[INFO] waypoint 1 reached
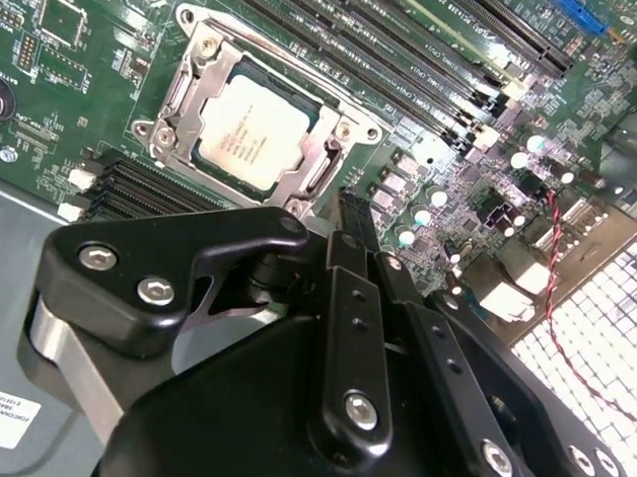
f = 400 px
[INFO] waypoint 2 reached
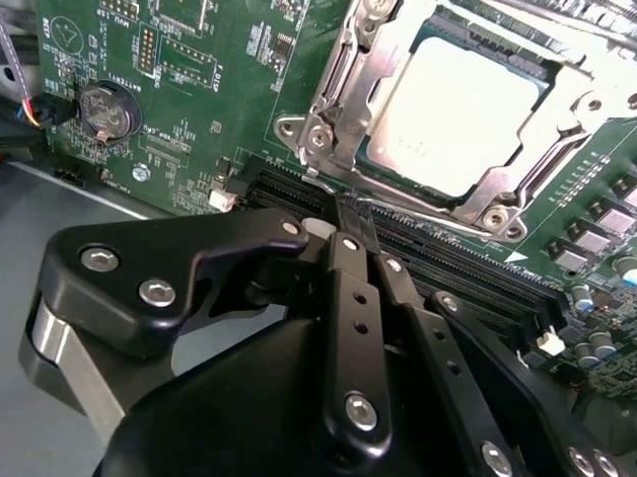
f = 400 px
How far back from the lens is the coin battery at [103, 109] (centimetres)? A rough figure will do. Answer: 15 centimeters.
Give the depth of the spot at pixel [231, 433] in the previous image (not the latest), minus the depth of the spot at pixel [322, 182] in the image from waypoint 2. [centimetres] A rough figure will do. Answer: -10 centimeters.
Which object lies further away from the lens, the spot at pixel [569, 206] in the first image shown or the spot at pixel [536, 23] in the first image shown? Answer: The spot at pixel [569, 206] in the first image shown.
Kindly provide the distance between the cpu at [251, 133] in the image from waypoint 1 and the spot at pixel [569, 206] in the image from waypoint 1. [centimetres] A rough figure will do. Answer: 16 centimeters.
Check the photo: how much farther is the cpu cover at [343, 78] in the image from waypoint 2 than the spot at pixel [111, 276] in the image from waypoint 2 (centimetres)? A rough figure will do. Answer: 5 centimeters.
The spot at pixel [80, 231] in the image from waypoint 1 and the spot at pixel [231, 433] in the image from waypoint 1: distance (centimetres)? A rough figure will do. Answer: 5 centimeters.
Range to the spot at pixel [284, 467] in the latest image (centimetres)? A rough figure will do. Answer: 6 centimeters.
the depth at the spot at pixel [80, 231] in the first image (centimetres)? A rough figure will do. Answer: 8 centimeters.
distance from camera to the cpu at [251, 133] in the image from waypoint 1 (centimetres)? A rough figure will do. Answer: 18 centimeters.
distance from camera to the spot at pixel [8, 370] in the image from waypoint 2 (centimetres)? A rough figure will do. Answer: 12 centimeters.
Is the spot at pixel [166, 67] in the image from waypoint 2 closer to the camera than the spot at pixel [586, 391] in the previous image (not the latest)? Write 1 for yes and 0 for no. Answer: 1
